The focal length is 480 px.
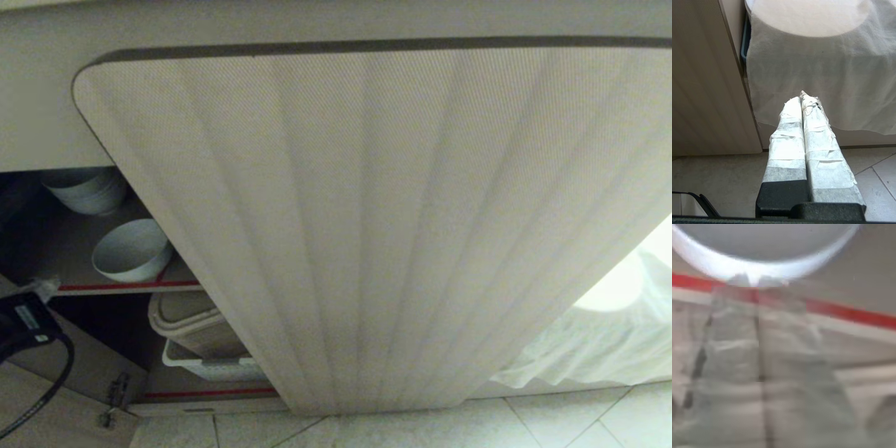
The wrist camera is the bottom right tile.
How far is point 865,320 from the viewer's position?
0.299 metres

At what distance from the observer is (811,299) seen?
0.297 metres

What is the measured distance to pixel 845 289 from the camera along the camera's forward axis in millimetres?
303

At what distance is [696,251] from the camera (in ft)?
0.736
